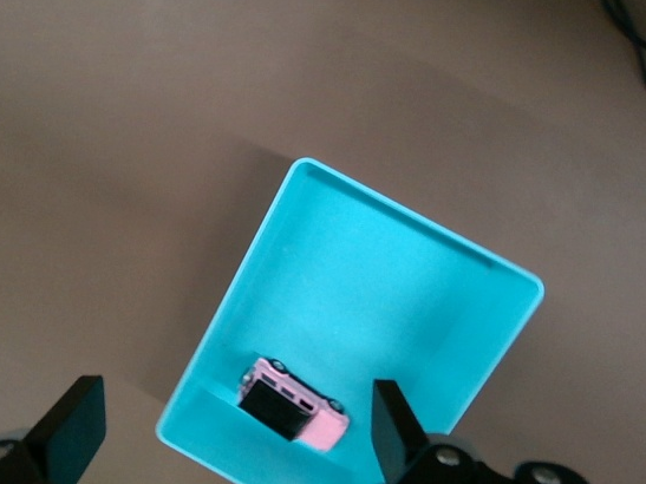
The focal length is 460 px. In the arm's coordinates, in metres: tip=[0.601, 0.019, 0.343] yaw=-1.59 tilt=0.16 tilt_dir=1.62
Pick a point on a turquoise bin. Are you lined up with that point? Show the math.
Turquoise bin: pixel (387, 292)
Where the gripper would land: (309, 237)
Error right in the image ≈ 0.085 m
Error up in the image ≈ -0.060 m
Image right, in the arm's axes = (cos(yaw), sin(yaw)) = (cos(-1.59), sin(-1.59)) = (-0.019, -1.000)
Image up, in the arm's axes = (-sin(yaw), cos(yaw)) = (1.000, -0.019)
Move = error right × image right + error up × image up = 0.085 × (-0.019, -1.000) + (-0.060) × (1.000, -0.019) = (-0.062, -0.084) m
Target = tip + move = (0.601, 0.019) + (-0.062, -0.084) = (0.539, -0.065) m
Length of the move = √((-0.062)² + (-0.084)²) = 0.104 m
Lined up (within 0.02 m)? 0.104 ≥ 0.02, so no
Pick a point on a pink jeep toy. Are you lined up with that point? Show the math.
Pink jeep toy: pixel (293, 404)
Where the gripper would land: (309, 237)
Error right in the image ≈ -0.015 m
Error up in the image ≈ -0.175 m
Image right, in the arm's axes = (cos(yaw), sin(yaw)) = (cos(-1.59), sin(-1.59)) = (-0.019, -1.000)
Image up, in the arm's axes = (-sin(yaw), cos(yaw)) = (1.000, -0.019)
Move = error right × image right + error up × image up = -0.015 × (-0.019, -1.000) + (-0.175) × (1.000, -0.019) = (-0.175, 0.018) m
Target = tip + move = (0.601, 0.019) + (-0.175, 0.018) = (0.426, 0.037) m
Length of the move = √((-0.175)² + 0.018²) = 0.176 m
Lined up (within 0.02 m)? 0.176 ≥ 0.02, so no
